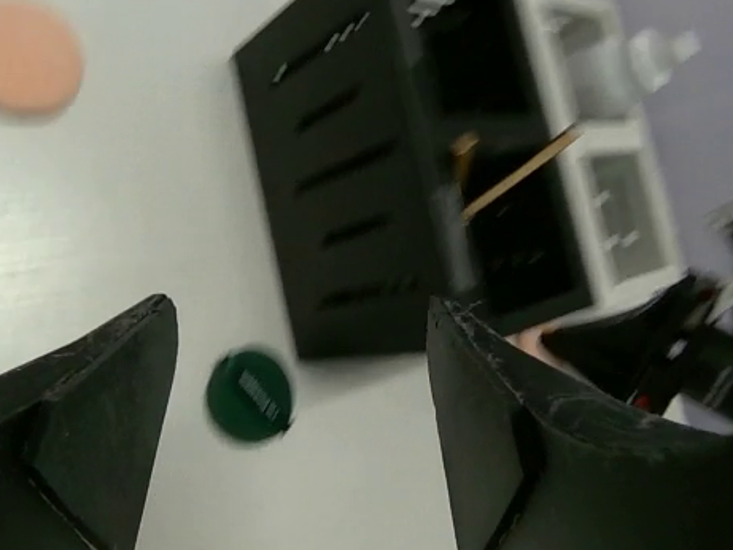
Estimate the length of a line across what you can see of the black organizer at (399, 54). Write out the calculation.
True size ~ 15.8 cm
Opposite edges: (259, 176), (541, 112)
Apparent size = sqrt((541 - 259)**2 + (176 - 112)**2) = 289 px
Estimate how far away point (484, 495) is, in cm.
9.6
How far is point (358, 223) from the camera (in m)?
0.305
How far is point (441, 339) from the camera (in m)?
0.129
